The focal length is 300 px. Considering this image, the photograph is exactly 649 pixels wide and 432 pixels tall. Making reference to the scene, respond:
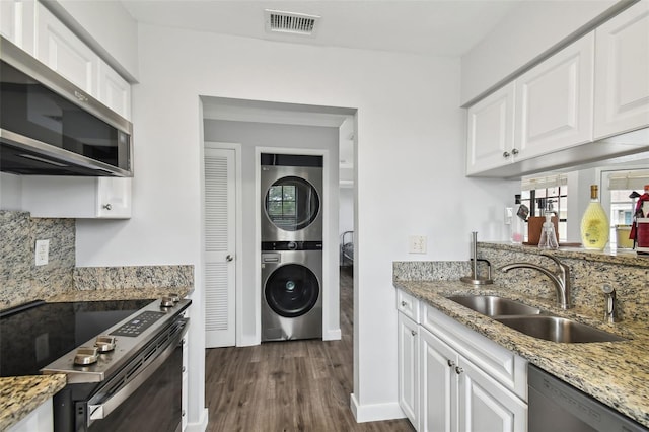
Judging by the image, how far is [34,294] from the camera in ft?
4.81

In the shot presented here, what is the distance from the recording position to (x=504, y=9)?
162cm

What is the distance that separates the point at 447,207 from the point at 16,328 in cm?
232

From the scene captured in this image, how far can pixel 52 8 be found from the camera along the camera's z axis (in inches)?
47.0

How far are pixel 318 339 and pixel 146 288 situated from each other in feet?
7.04

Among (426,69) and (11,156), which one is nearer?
(11,156)

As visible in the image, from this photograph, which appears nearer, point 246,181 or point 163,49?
point 163,49

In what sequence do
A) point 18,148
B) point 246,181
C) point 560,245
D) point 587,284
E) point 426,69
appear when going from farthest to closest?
1. point 246,181
2. point 426,69
3. point 560,245
4. point 587,284
5. point 18,148

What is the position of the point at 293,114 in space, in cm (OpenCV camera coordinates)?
(-31, -102, 301)

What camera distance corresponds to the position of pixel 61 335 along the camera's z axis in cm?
110

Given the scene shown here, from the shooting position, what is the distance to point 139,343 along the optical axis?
1078mm

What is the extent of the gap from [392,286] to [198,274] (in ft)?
4.15

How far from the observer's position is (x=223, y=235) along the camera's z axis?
319 centimetres

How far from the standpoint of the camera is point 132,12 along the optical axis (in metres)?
1.67

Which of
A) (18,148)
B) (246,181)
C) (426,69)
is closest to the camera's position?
(18,148)

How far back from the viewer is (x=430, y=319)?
1644 mm

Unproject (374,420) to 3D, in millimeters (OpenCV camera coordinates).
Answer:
(334, 1359, 2004)

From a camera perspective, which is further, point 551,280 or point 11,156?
point 551,280

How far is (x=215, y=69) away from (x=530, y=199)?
7.73 ft

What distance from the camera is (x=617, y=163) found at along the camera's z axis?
1.62 meters

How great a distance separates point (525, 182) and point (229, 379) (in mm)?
2815

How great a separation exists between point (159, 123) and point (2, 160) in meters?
0.81

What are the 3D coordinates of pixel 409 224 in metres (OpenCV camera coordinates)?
(0.58, 0.06, 2.08)
